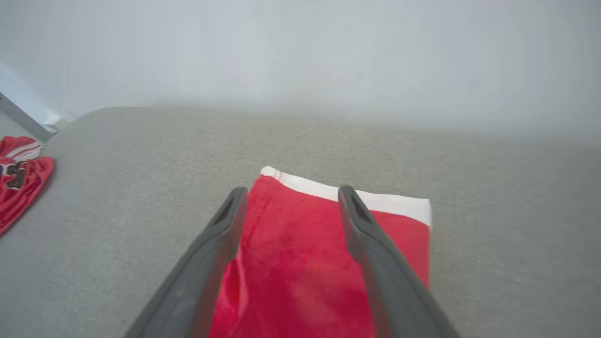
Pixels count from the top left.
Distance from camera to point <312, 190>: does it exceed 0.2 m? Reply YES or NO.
YES
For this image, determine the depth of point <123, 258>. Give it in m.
Depth: 0.235 m.
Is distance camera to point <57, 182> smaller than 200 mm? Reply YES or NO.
NO
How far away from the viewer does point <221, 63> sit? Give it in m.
About 0.476 m.
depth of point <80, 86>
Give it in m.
0.682 m from the camera.
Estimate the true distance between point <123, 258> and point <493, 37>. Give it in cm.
Best guess: 54.4 cm.
